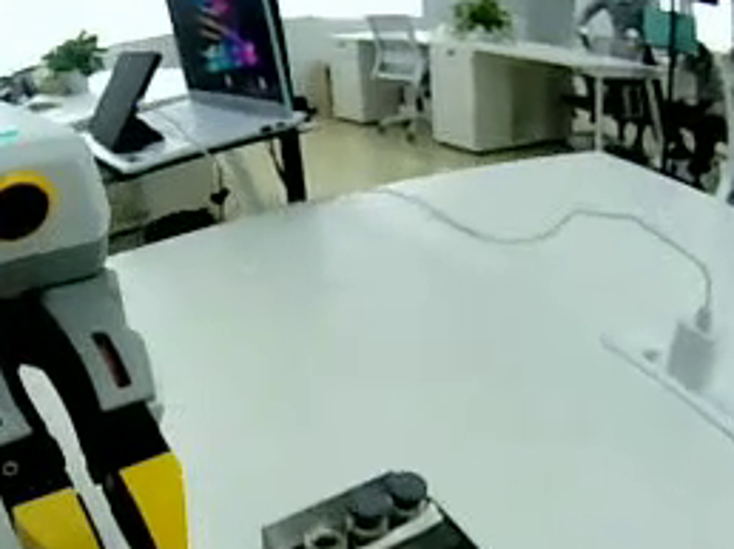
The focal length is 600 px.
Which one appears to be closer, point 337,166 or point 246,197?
point 246,197

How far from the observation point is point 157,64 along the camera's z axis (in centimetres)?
75.9

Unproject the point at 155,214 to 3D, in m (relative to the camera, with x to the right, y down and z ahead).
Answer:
(-1.021, -0.318, 2.853)

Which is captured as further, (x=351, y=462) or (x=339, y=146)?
(x=339, y=146)

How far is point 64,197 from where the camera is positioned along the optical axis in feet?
0.604

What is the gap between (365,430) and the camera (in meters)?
0.407

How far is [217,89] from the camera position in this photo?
3.069ft

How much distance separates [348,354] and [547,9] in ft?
19.344

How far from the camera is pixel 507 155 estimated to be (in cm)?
387.0

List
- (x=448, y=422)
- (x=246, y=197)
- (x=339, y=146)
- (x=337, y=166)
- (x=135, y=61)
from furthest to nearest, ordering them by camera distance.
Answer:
(x=339, y=146), (x=337, y=166), (x=246, y=197), (x=135, y=61), (x=448, y=422)

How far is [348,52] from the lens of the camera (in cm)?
426.5

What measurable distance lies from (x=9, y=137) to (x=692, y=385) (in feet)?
1.629

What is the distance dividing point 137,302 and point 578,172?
769mm

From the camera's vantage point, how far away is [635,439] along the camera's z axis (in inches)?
15.87

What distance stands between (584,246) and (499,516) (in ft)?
1.483

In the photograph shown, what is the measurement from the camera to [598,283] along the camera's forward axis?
624mm

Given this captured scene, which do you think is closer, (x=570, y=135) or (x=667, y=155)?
(x=667, y=155)

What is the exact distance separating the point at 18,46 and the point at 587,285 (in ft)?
13.664

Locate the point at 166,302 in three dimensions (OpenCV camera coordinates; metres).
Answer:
(-0.197, 0.026, 0.574)

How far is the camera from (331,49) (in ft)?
15.003

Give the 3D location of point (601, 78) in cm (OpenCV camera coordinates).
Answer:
(159.0, -133.2, 365.2)

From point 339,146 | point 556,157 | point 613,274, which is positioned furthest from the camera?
point 339,146

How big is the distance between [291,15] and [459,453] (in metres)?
4.533
